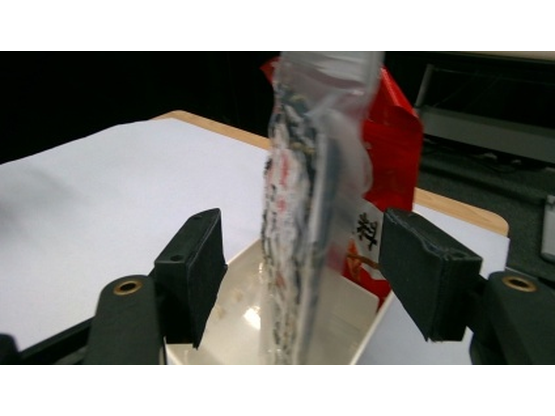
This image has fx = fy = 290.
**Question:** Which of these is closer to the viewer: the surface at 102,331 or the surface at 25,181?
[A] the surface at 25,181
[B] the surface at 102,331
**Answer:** B

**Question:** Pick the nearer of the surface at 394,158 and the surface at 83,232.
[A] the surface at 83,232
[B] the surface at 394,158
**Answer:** B

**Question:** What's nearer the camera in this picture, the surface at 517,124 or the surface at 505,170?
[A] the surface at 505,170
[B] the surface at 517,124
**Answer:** B

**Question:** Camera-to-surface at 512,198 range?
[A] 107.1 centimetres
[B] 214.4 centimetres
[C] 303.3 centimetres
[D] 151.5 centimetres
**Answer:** D

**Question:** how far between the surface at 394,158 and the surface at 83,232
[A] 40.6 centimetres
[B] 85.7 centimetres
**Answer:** A

